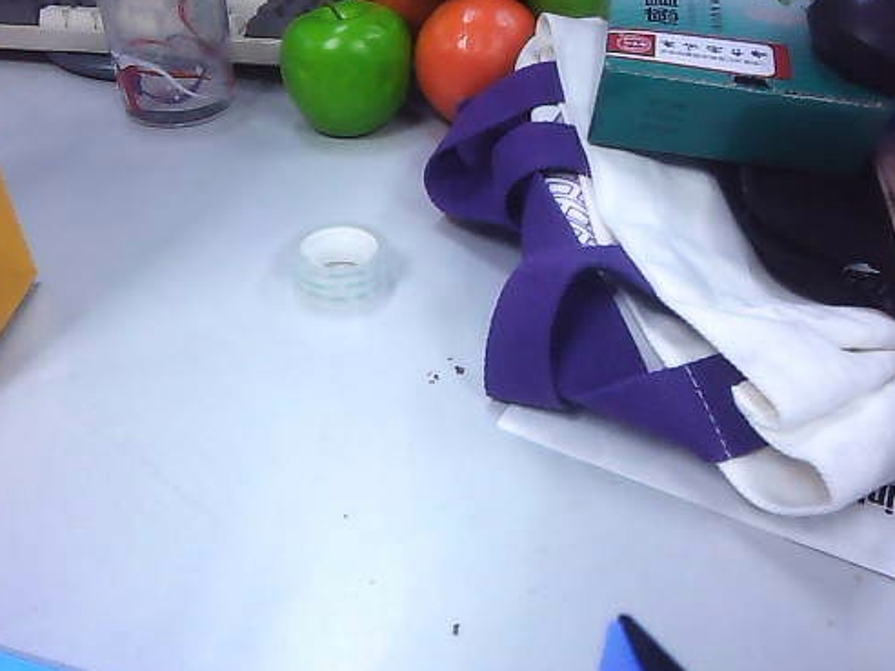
To reach the orange-red fruit @ x=477, y=53, does the green medicine box @ x=734, y=50 need to go left or right, judging by the image?

Left

Keeping the green apple where it is, which way must the green medicine box @ x=734, y=50 be moved to reach it, right or left?

Left

With the purple-and-white cloth bag @ x=650, y=313 as the fixed target, is the orange-red fruit @ x=477, y=53 moved down or up in the image?

Down

In this wrist photo, which way must the purple-and-white cloth bag @ x=650, y=313 be shifted sideways to sit at the horizontal centre?

Left

In terms of width, is the green apple smaller than 1 inch? True or false?

False

In the image, is the green apple up or down from the purple-and-white cloth bag @ x=650, y=313?

Up

